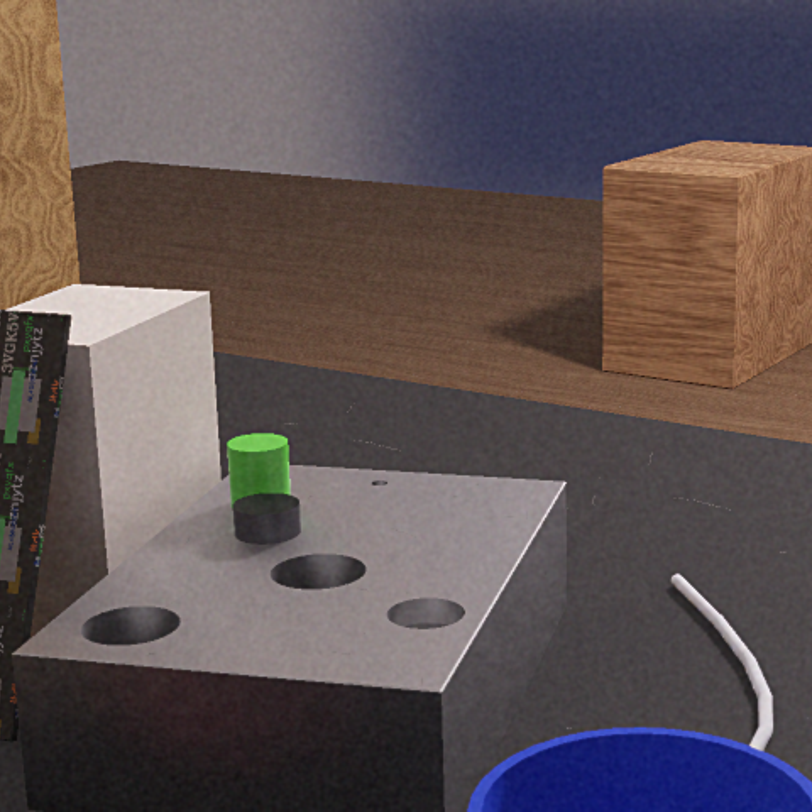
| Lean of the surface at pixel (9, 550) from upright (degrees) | 23 |
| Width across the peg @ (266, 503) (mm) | 24 |
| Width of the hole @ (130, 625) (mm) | 32 |
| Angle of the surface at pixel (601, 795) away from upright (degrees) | 9 |
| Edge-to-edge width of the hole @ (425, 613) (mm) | 26 |
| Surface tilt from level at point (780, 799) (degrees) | 81 |
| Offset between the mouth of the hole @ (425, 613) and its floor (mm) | 9 |
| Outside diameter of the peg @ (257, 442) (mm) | 23 |
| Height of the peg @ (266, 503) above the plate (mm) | 11 |
